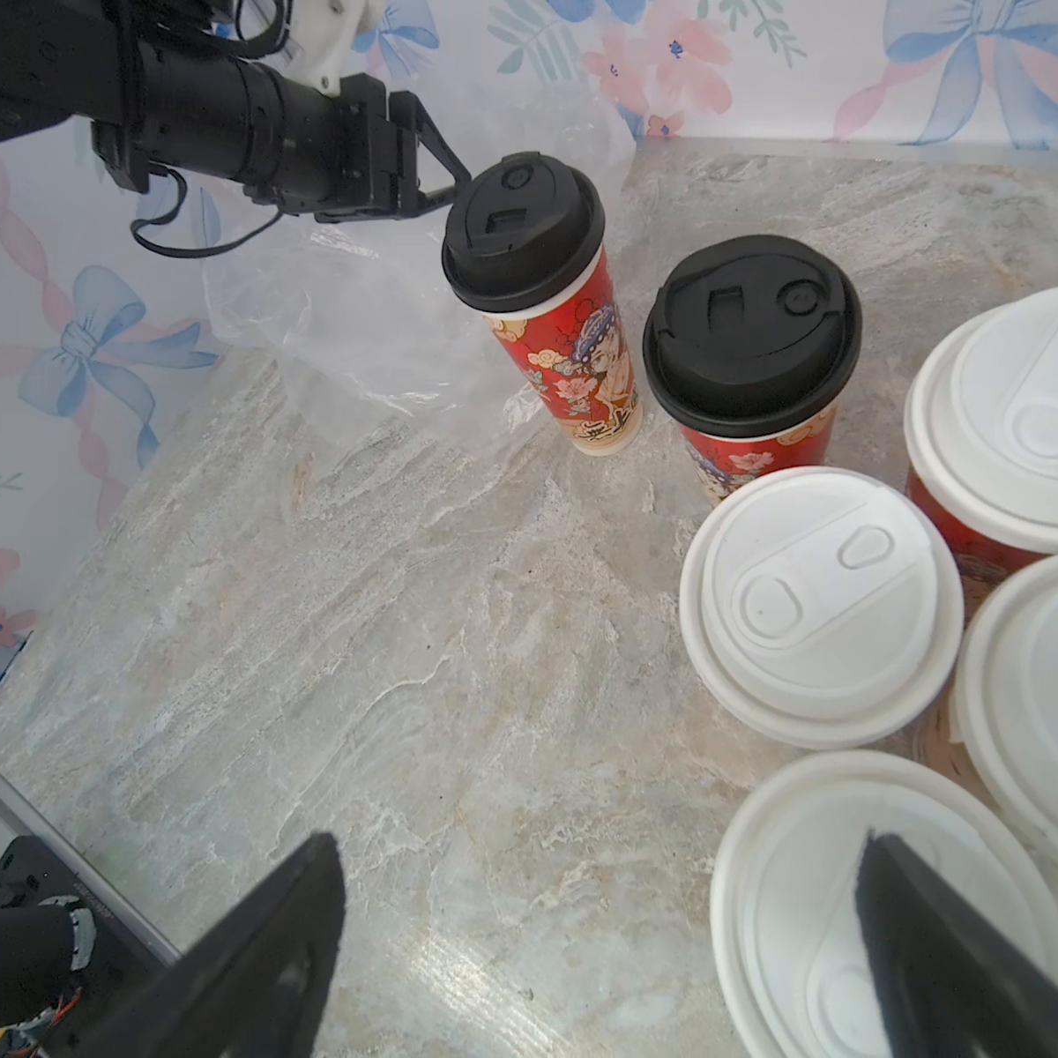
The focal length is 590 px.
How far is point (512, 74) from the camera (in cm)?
61.0
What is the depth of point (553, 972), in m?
0.33
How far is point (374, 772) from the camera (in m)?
0.40
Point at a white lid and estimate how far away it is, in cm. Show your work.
Position in the image: (818, 578)
Opposite edges: (680, 607), (961, 607)
Span in the image = 961 - 680 = 281 px
Actual span ≈ 8.8 cm
Distance = focal length × actual span / span in the image = 590 × 8.8 / 281 = 18.5 cm
